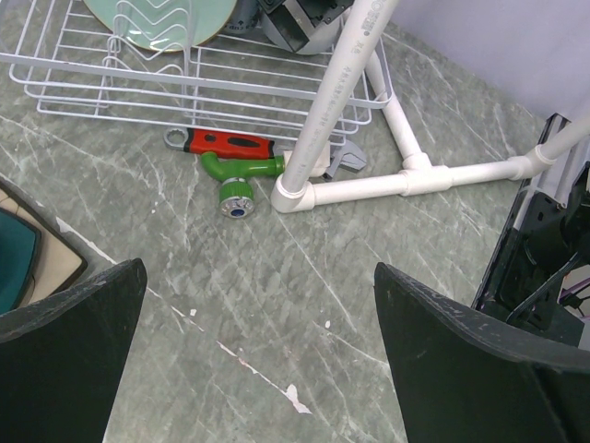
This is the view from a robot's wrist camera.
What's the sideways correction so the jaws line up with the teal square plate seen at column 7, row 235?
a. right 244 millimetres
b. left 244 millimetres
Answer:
b
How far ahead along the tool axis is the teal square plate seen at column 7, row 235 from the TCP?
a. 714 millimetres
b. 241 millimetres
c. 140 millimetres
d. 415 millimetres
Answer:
c
